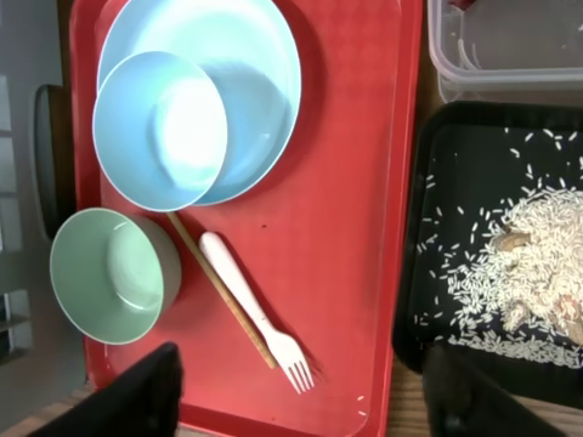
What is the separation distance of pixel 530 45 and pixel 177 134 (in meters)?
0.275

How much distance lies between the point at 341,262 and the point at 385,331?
0.063 metres

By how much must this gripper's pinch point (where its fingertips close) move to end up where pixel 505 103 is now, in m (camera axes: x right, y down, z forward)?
(0.130, -0.105, 0.143)

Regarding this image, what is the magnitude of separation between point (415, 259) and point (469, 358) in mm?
86

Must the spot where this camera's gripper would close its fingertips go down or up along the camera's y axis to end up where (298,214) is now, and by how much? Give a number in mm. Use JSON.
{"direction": "up", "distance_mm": 38}

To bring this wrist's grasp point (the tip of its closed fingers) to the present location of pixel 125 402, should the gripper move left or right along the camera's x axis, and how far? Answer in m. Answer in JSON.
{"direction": "left", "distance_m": 0.030}

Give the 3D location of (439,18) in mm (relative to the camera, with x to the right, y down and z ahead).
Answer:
(72, -97, 187)

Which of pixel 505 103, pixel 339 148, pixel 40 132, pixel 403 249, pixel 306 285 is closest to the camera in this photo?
pixel 505 103

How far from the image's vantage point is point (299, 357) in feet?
1.100

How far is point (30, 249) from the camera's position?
36.2 centimetres

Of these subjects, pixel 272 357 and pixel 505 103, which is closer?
pixel 505 103

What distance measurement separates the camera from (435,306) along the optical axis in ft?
0.982

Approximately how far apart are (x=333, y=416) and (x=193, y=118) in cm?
28.3

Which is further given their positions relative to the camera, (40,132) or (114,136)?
(40,132)

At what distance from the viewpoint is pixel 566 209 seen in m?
0.260

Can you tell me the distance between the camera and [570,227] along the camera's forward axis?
25.8cm

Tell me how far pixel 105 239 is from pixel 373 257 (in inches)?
9.88

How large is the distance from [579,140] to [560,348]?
0.148 meters

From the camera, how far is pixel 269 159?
12.11 inches

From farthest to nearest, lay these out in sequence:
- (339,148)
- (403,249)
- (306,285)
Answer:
(306,285)
(339,148)
(403,249)

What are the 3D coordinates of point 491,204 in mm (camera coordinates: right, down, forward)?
(143, -10, 277)

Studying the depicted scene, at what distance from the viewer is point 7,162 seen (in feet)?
1.118

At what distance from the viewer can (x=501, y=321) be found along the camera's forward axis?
0.285 meters

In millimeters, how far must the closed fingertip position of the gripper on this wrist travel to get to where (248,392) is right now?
297

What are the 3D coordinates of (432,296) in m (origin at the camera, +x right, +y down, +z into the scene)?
(0.109, 0.060, 0.299)

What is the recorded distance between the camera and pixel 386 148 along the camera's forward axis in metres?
0.295

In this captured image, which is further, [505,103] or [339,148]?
[339,148]
